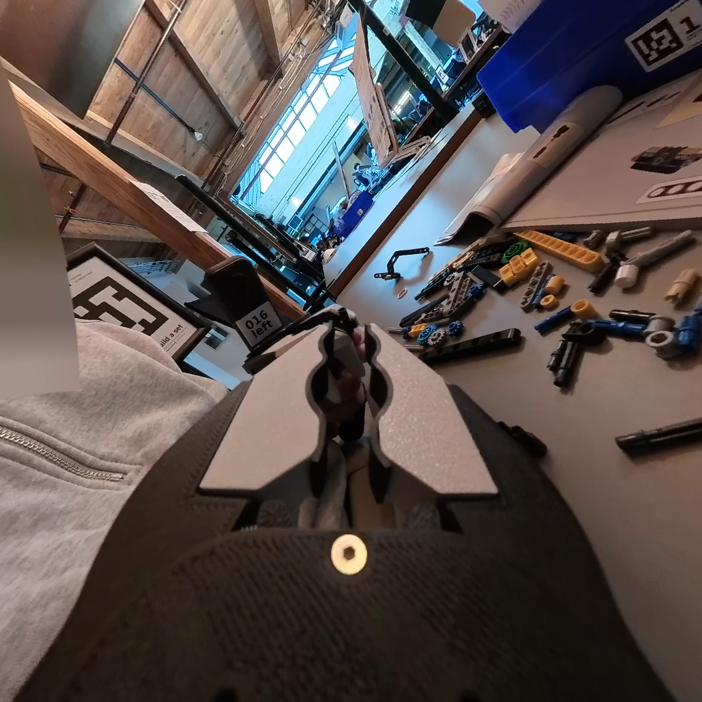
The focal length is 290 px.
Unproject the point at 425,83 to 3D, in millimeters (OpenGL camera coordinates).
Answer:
(357, 1290, -1419)

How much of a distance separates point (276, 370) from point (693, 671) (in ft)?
0.415

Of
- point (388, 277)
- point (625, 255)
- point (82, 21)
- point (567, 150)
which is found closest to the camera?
point (625, 255)

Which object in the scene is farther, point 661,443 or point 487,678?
point 661,443

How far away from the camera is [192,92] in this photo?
3.857 metres

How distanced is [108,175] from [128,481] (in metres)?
2.147

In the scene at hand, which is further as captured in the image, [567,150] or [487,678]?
[567,150]

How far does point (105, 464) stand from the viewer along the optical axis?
0.207m

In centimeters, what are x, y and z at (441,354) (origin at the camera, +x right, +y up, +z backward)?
(6.6, -0.2, -21.5)

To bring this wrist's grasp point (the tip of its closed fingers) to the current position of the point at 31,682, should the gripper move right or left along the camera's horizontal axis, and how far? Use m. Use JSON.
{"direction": "left", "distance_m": 0.044}

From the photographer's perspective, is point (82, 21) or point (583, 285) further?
point (82, 21)

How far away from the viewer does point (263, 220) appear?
1626 millimetres

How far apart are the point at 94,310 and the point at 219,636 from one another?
2.619 feet

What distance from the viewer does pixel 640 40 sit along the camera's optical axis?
200 millimetres

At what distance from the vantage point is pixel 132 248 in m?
4.624

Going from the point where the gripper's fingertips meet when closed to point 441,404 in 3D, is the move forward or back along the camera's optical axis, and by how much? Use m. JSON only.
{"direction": "back", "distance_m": 0.067}

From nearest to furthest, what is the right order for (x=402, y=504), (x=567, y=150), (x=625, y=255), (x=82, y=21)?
(x=402, y=504), (x=625, y=255), (x=567, y=150), (x=82, y=21)

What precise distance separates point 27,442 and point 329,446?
206mm

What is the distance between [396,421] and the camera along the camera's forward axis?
3.18 inches

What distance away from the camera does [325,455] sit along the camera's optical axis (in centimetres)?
7.9

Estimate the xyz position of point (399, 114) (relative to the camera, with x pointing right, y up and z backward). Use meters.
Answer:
(0.768, 3.719, -4.633)

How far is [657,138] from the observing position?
0.177m

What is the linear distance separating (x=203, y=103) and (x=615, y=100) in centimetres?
560.9

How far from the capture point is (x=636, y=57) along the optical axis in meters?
0.210

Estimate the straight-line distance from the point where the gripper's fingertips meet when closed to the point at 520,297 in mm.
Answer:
124

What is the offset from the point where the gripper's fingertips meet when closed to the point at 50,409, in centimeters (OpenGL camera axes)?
(-21.4, -5.6, -5.7)

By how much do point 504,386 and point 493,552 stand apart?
0.417ft
